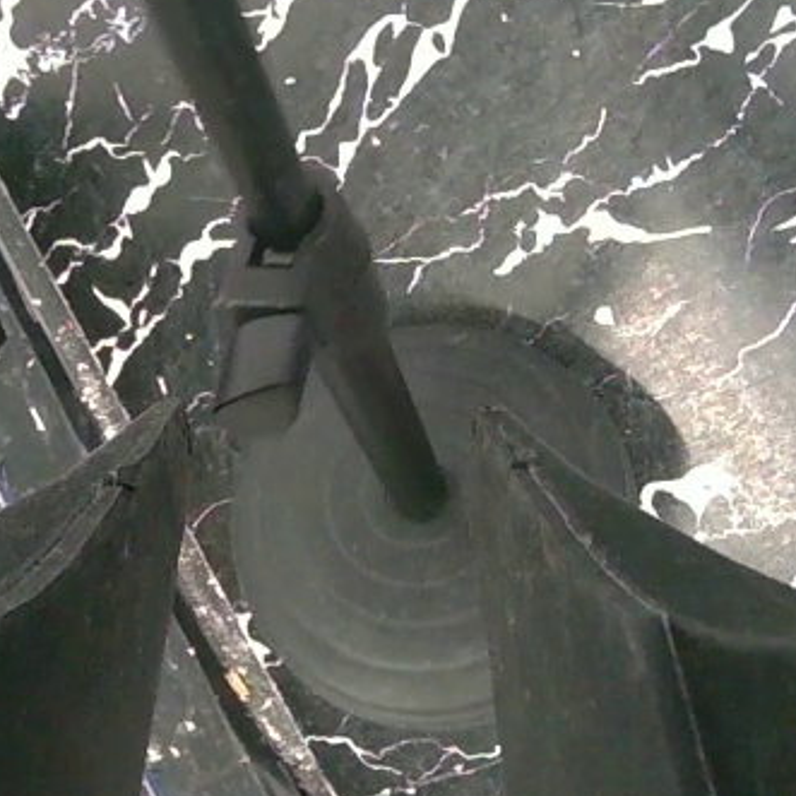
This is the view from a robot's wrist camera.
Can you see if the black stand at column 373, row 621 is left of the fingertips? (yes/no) no
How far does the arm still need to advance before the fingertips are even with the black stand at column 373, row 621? about 1.7 centimetres
